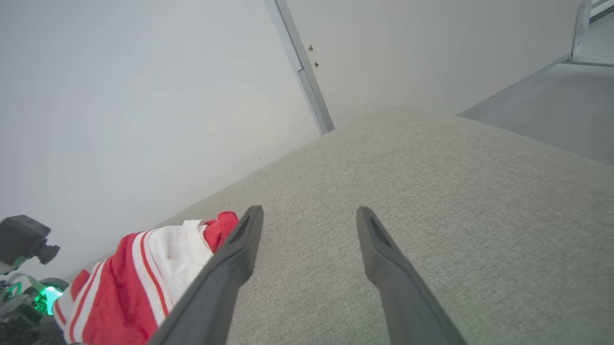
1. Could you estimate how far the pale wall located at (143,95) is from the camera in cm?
44.9 cm
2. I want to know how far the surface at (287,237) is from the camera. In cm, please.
23.9 cm
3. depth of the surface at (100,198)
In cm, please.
49.1 cm
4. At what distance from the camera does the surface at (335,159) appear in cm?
32.4 cm
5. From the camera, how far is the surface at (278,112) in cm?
53.6 cm
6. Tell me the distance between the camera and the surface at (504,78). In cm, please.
78.8 cm
